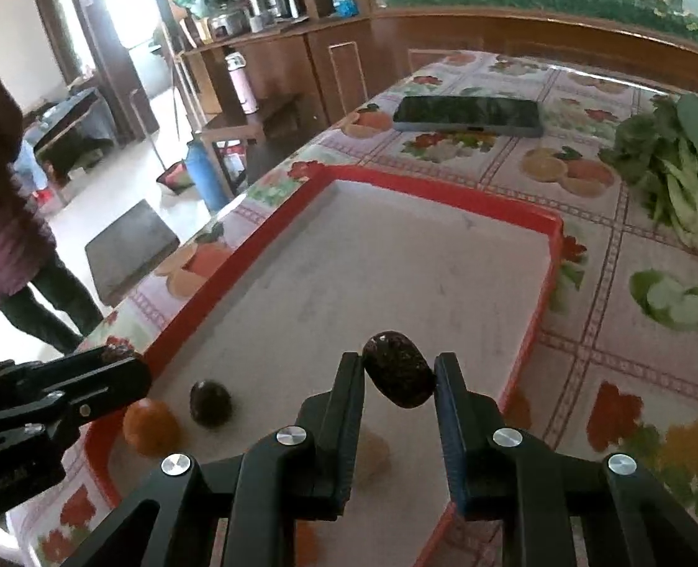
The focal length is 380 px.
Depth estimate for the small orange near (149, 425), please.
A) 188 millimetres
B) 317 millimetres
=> A)
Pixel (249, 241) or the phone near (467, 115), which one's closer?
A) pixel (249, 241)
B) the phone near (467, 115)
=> A)
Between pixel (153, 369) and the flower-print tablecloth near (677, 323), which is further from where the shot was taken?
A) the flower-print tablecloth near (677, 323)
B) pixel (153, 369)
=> B)
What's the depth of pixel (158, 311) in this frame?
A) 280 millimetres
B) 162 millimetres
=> A)
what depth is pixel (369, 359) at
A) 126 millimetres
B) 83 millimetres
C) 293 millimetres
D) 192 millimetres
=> A)
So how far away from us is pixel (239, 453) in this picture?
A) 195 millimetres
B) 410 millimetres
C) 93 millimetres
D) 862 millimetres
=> A)
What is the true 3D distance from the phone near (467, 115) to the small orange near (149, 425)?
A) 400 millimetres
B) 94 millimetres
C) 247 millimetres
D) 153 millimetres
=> A)
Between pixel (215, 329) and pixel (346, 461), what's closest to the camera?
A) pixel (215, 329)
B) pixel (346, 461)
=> B)
